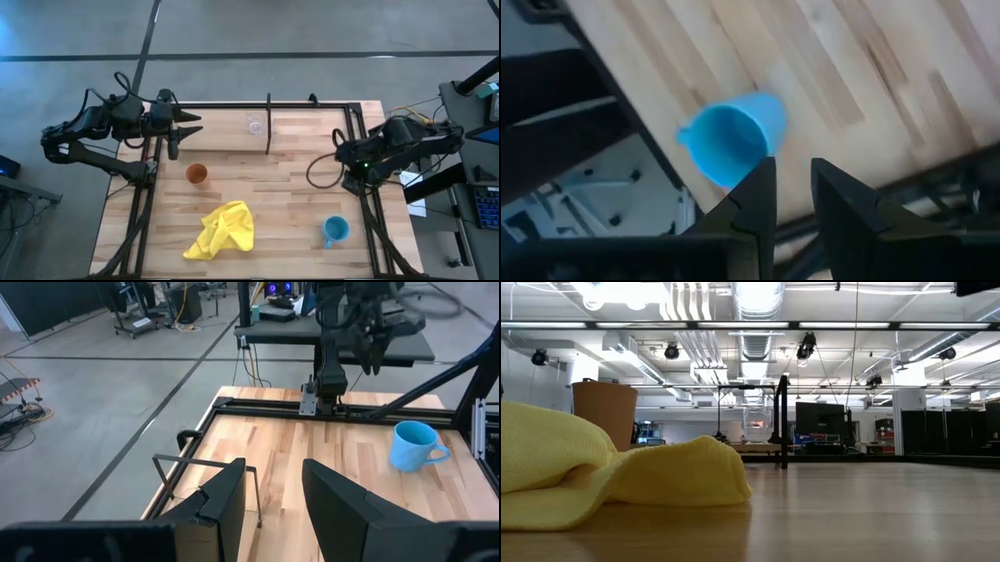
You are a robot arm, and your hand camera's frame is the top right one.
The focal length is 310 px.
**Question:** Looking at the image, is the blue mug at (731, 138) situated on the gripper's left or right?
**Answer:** Left

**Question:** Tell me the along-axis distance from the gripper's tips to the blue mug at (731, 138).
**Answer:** 9.4 inches

